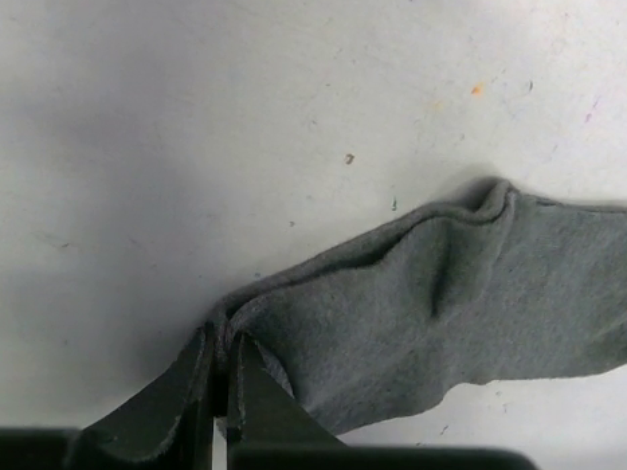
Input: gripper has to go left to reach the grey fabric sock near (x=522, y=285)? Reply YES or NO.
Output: NO
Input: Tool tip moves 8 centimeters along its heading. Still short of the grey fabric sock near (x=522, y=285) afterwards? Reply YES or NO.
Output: NO
